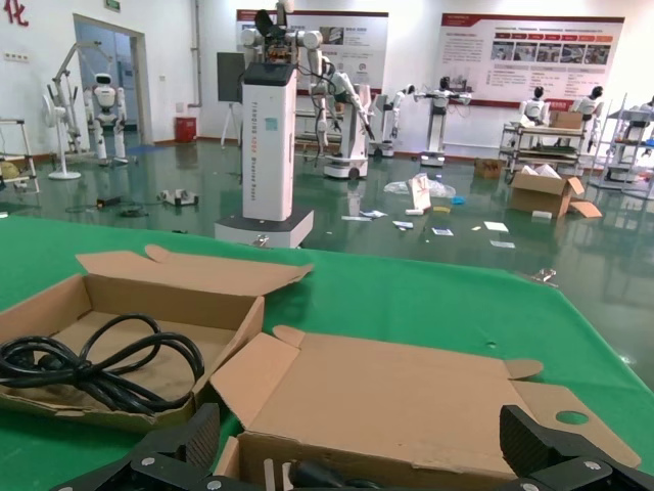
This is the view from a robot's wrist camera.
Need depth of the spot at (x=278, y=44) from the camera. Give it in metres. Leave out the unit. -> 2.50
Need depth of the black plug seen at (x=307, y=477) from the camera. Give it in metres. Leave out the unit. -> 0.25
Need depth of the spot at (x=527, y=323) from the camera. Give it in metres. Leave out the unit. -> 0.57
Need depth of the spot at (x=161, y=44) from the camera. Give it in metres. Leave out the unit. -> 6.32
